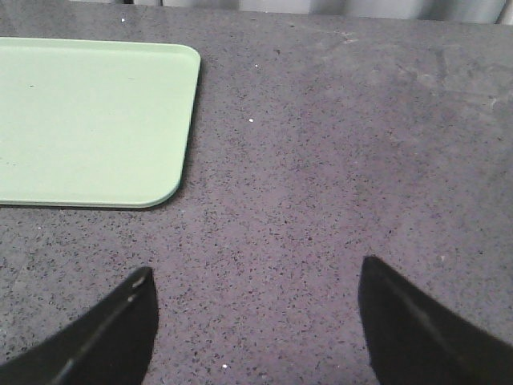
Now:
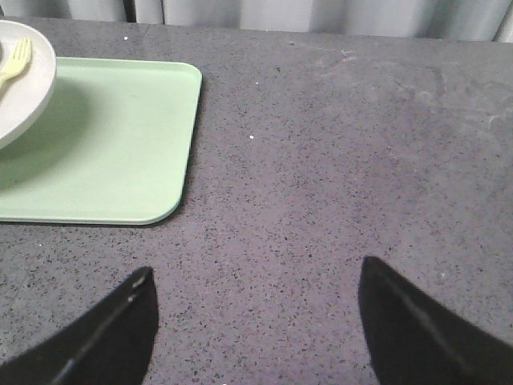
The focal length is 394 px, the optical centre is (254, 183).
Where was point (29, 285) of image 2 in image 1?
[28, 268]
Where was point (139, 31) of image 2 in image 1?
[136, 13]
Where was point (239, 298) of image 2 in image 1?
[239, 280]
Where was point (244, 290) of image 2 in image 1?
[243, 273]
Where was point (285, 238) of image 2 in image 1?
[285, 221]
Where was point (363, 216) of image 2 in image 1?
[363, 200]
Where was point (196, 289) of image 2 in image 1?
[196, 272]
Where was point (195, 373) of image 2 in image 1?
[196, 353]
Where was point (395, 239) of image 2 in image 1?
[395, 222]
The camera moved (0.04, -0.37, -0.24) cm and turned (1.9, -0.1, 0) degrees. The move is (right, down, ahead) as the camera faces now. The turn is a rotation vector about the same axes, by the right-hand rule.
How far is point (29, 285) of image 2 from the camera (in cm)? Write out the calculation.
Match in image 1: (28, 268)
Lens distortion: small
Without the rotation = (28, 268) rotated by (-1.9, 0.1, 0) degrees = (27, 282)
Parallax in y = 282 − 285 = -3 px, too small to triangulate
Estimated depth ≈ 31.9 cm
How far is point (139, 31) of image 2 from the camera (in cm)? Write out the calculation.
Match in image 1: (136, 13)
Lens distortion: small
Without the rotation = (136, 13) rotated by (-1.9, 0.1, 0) degrees = (138, 28)
Parallax in y = 28 − 31 = -3 px, too small to triangulate
Estimated depth ≈ 61.1 cm
